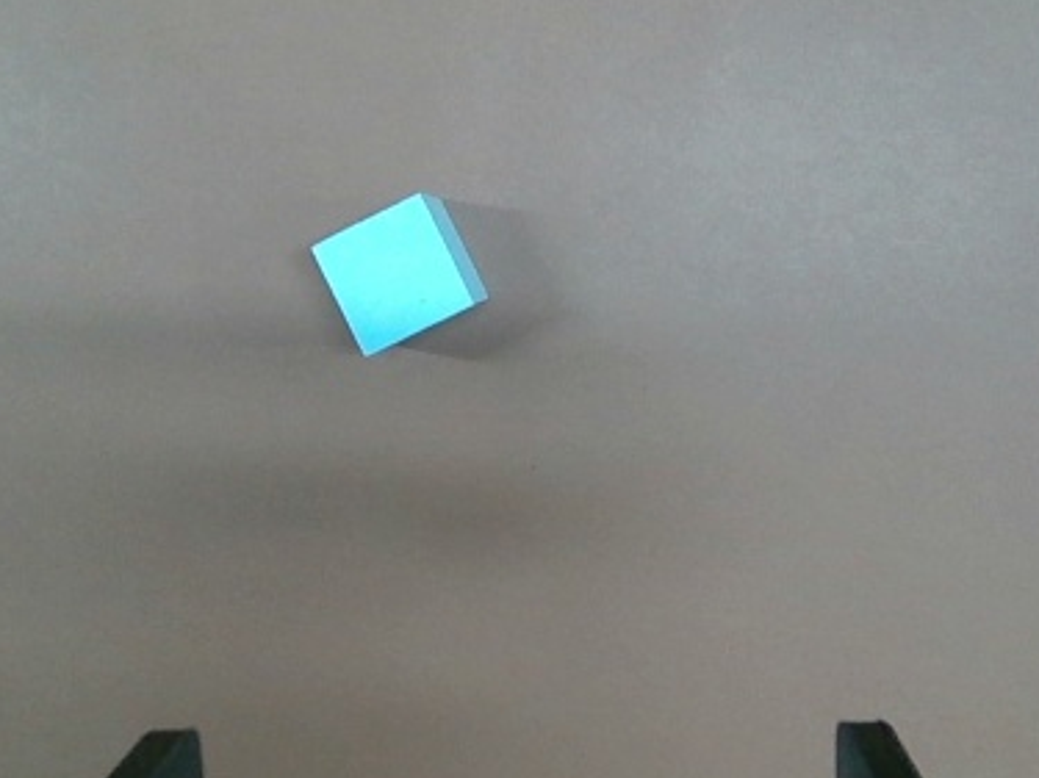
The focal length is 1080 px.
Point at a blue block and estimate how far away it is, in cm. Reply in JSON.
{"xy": [400, 272], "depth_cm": 50.7}
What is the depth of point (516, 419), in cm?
57.5
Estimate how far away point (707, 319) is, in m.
0.565
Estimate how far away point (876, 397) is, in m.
0.565
